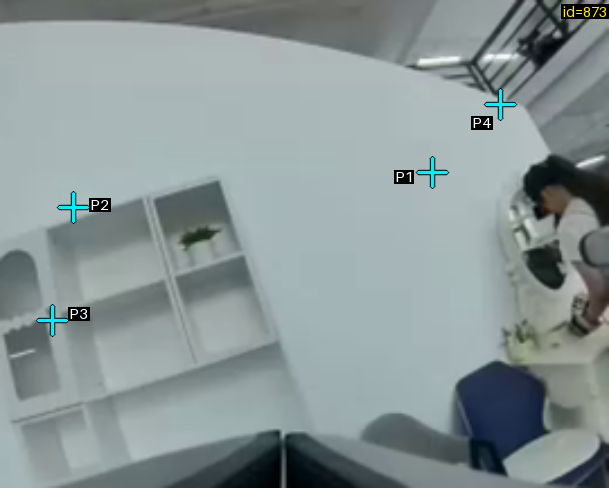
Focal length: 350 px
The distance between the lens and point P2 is 1.44 meters.
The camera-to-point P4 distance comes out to 2.05 meters.
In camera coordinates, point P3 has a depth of 1.06 meters.
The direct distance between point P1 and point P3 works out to 1.81 meters.
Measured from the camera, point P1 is 1.77 meters away.
